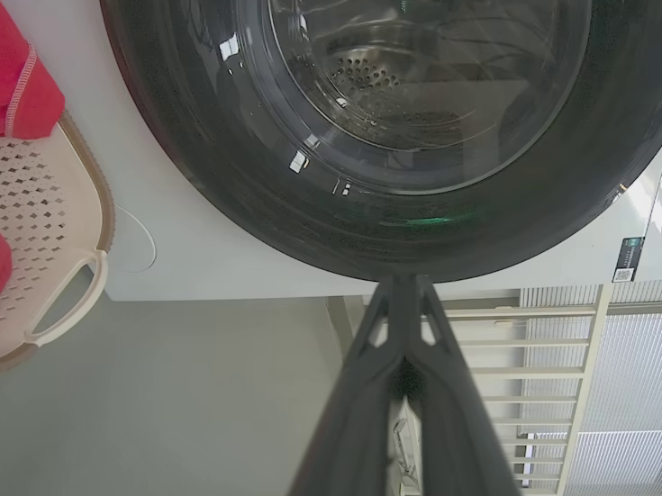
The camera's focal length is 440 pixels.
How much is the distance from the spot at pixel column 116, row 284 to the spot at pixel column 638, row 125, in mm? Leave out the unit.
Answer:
589
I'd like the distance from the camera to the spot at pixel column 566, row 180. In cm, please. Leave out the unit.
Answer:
38.6
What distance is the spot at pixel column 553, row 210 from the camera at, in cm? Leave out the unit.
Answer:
39.9
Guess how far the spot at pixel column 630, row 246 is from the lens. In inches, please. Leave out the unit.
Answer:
16.0
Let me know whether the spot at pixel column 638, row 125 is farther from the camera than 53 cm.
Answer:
No.
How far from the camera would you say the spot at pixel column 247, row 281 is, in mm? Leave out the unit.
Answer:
533
